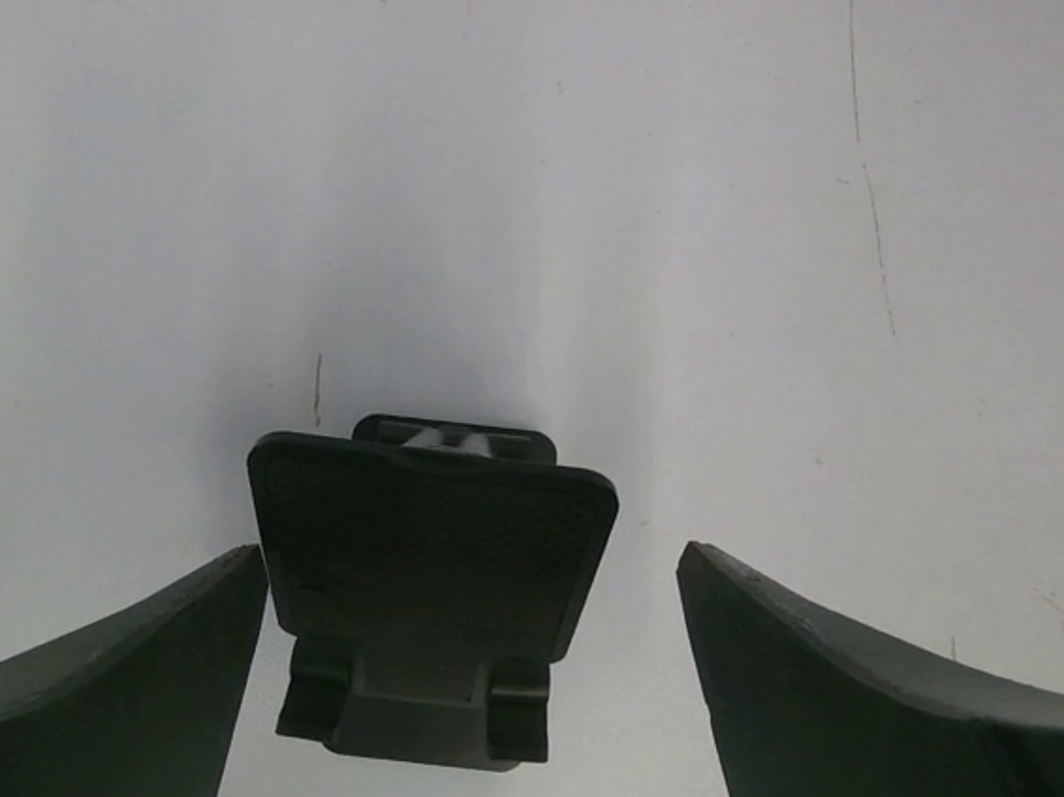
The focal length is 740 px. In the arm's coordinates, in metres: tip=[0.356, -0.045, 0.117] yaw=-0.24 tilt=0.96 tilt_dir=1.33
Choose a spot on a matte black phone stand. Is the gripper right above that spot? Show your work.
Matte black phone stand: pixel (433, 549)
Where the gripper would land: (470, 544)
Gap right in the image: about -0.008 m
Gap up in the image: about -0.001 m
Image right, in the arm's axes = (cos(yaw), sin(yaw)) = (cos(-0.24), sin(-0.24)) = (0.971, -0.238)
Image up, in the arm's axes = (-sin(yaw), cos(yaw)) = (0.238, 0.971)
Move = gap right * image right + gap up * image up = -0.008 * (0.971, -0.238) + (-0.001) * (0.238, 0.971) = (-0.008, 0.001) m
New position = tip + move = (0.356, -0.045) + (-0.008, 0.001) = (0.348, -0.044) m
Length of the move = sqrt((-0.008)^2 + 0.001^2) = 0.008 m
Lined up (within 0.02 m)? 0.008 < 0.02, so yes
